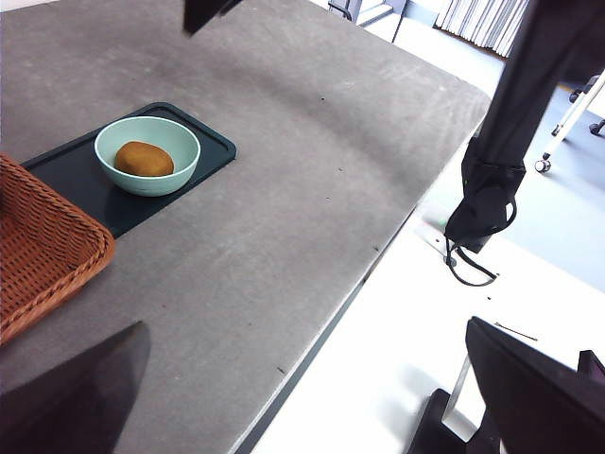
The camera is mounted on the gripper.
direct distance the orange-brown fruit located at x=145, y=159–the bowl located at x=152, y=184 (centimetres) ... 4.1
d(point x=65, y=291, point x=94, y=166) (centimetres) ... 24.1
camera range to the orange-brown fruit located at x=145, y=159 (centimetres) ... 52.5
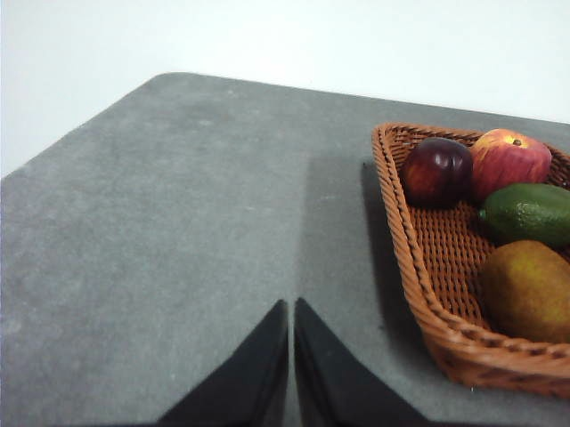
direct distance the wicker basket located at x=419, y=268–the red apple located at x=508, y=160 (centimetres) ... 19.0
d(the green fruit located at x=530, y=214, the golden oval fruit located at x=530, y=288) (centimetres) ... 9.6
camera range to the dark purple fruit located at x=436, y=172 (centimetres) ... 35.6
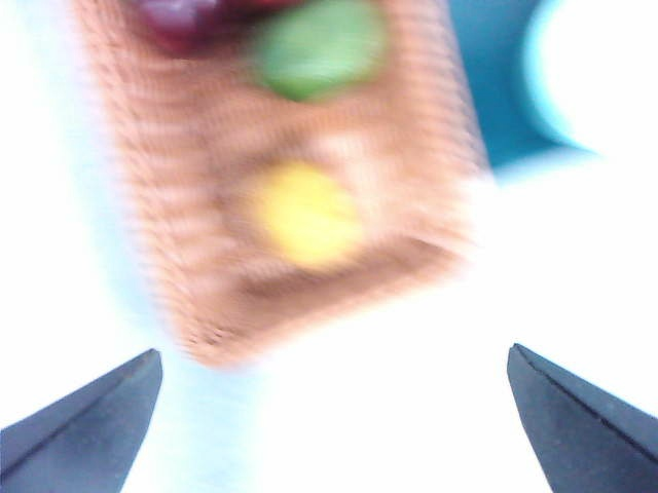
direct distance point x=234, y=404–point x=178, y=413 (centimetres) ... 4.1
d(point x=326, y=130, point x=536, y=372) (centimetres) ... 25.6
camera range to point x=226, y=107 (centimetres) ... 32.6
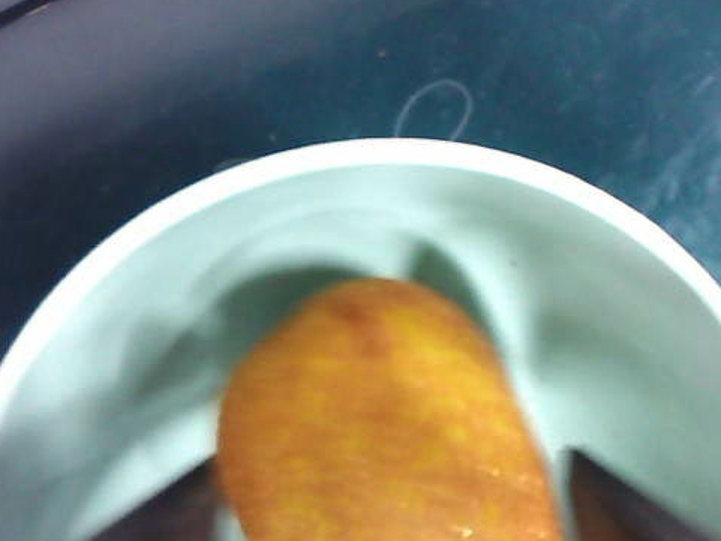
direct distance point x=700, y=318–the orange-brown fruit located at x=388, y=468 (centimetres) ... 5.2
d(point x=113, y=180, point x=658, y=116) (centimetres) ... 11.7
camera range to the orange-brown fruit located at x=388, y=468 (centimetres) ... 10.1
